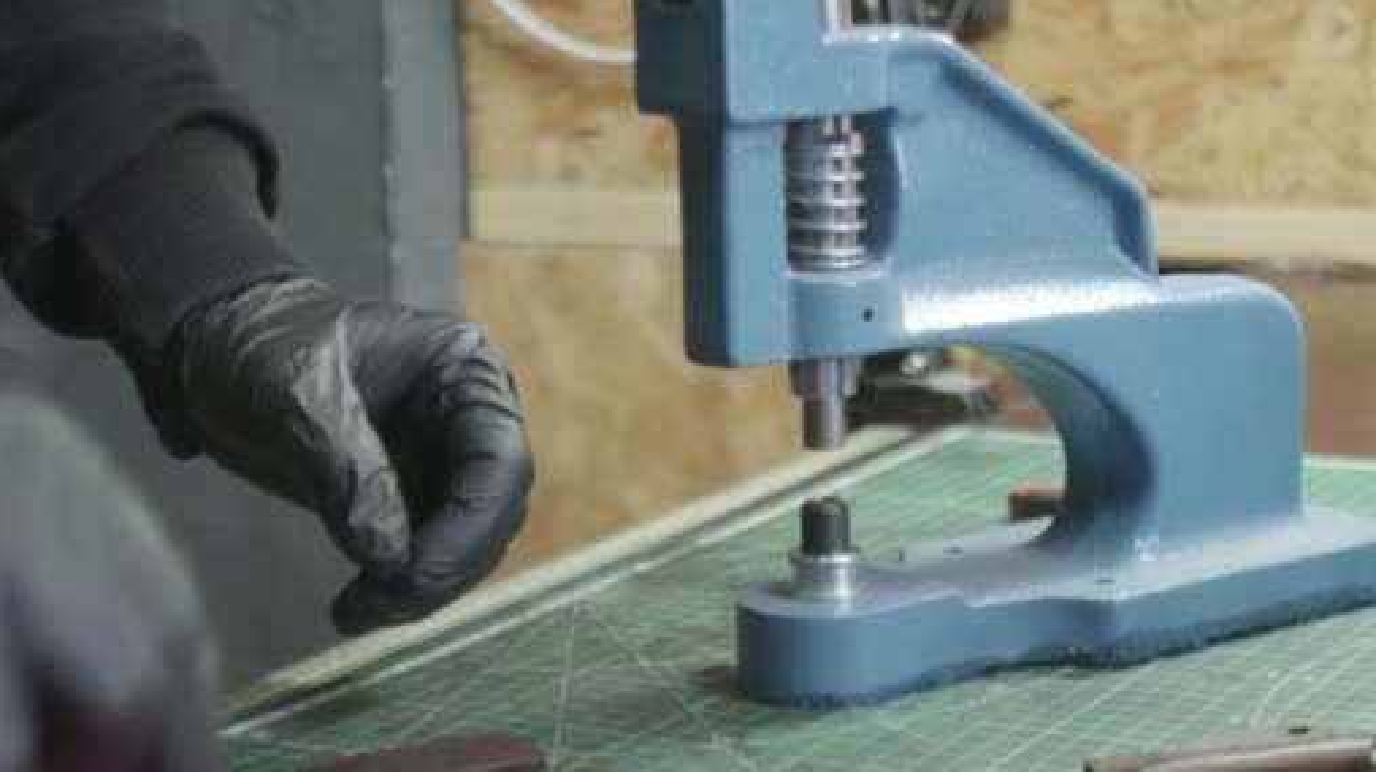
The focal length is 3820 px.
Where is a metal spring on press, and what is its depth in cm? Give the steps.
Location: (824, 196)
Edges: (824, 123), (827, 269)
Size in pixels = √((827 - 824)² + (269 - 123)²) = 146 px
True size ≈ 4.3 cm
Distance = focal length × true size / size in pixels = 3820 × 4.3 / 146 = 112.5 cm
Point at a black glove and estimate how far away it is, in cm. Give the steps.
Location: (361, 434)
Edges: (196, 315), (507, 545)
Size in pixels = √((507 - 196)² + (545 - 315)²) = 387 px
True size ≈ 11.7 cm
Distance = focal length × true size / size in pixels = 3820 × 11.7 / 387 = 115.5 cm
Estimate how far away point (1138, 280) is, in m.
1.197
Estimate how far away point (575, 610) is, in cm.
125.4
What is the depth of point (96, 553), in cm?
69.7
